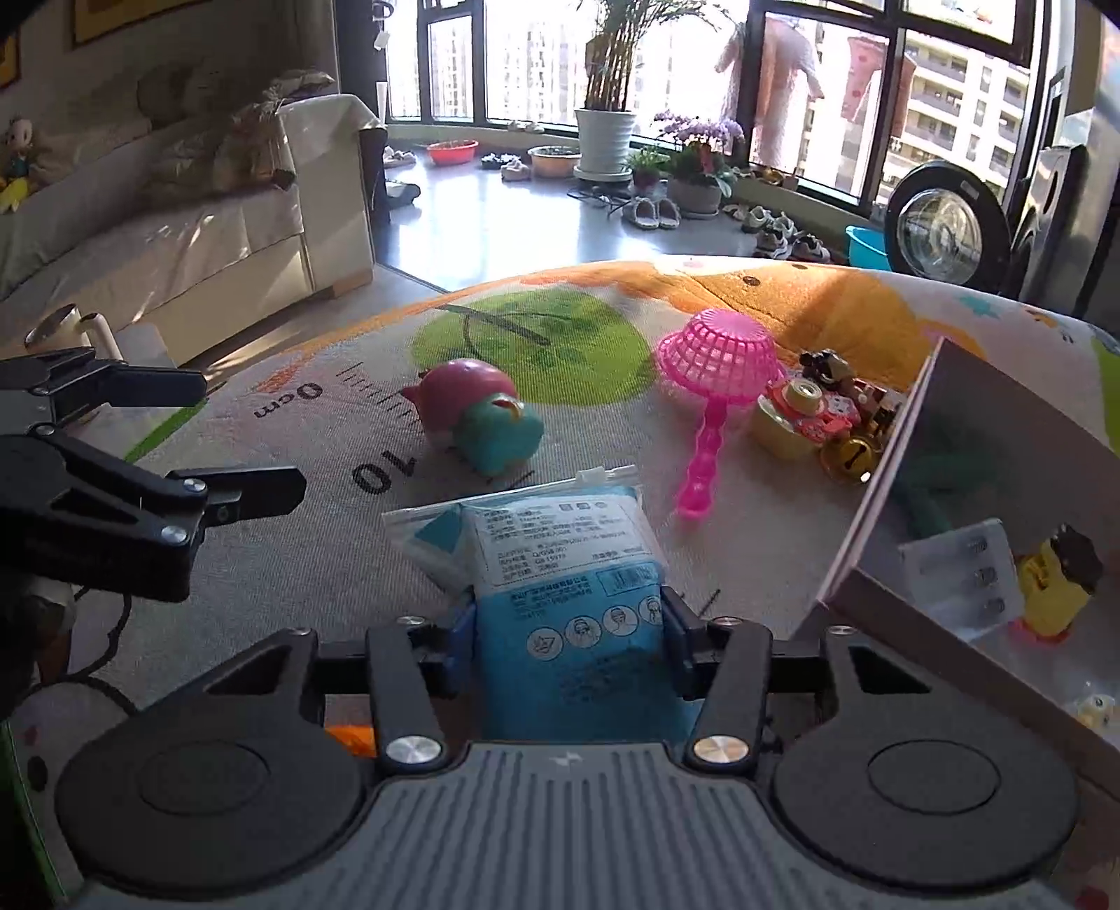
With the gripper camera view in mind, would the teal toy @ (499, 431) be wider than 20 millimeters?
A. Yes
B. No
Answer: A. Yes
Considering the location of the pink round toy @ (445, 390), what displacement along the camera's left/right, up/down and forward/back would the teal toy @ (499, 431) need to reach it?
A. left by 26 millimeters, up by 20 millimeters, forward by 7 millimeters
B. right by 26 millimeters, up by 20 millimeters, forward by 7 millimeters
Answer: A. left by 26 millimeters, up by 20 millimeters, forward by 7 millimeters
